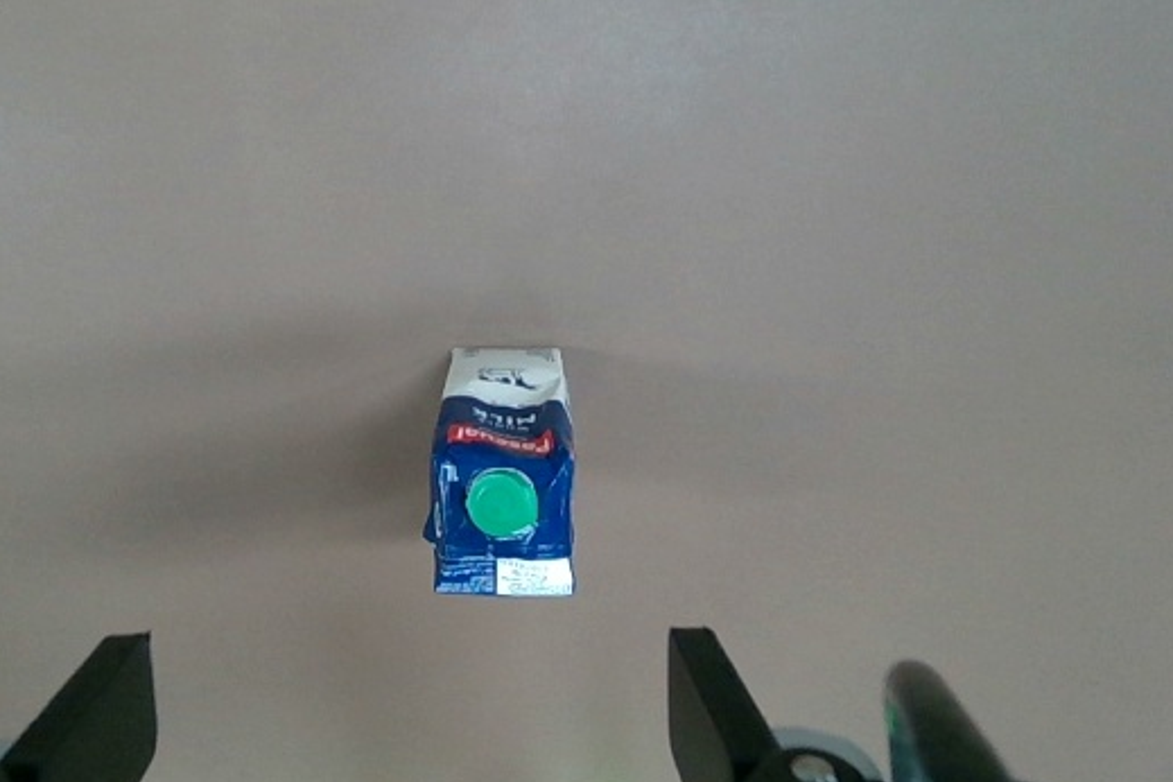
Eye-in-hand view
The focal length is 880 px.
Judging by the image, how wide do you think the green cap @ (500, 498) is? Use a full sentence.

The green cap @ (500, 498) measures 3.4 centimeters across.

